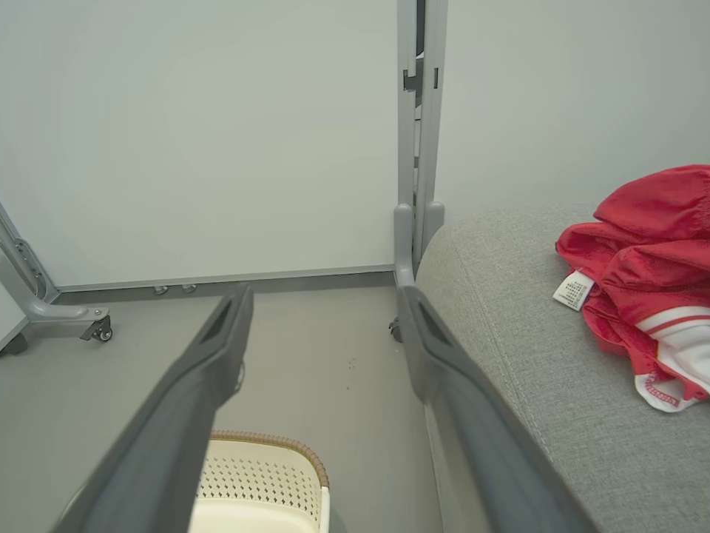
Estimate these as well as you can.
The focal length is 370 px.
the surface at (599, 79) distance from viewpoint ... 73.6 cm
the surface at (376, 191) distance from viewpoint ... 84.4 cm
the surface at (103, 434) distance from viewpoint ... 64.9 cm
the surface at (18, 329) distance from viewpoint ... 80.2 cm
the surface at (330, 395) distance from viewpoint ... 71.8 cm
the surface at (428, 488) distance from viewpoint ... 56.0 cm
